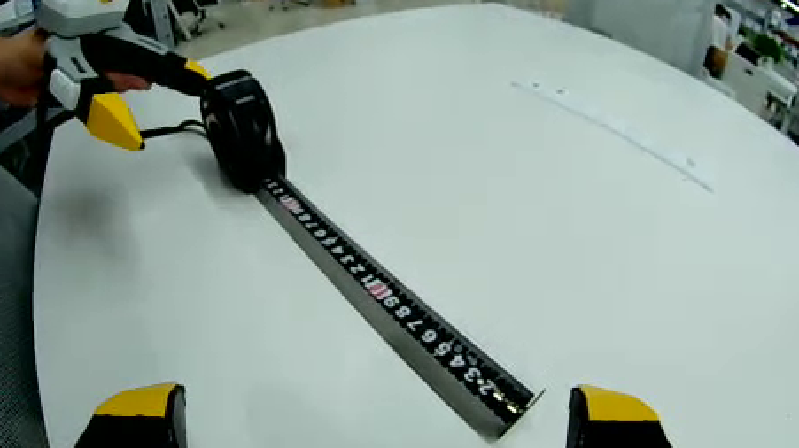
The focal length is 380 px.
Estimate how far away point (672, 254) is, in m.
0.215
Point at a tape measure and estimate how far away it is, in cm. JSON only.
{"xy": [470, 381], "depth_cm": 16.0}
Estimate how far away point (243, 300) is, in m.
0.204
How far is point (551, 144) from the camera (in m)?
0.318
